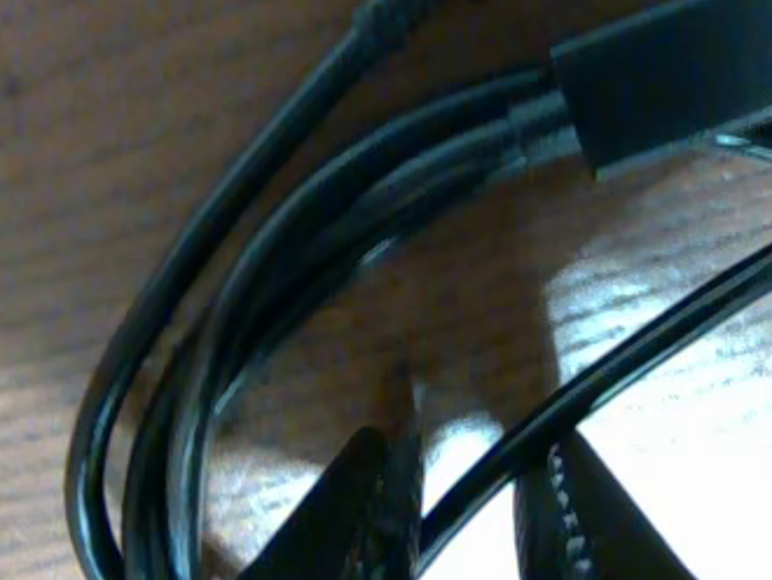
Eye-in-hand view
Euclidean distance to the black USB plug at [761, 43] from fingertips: 6 cm.
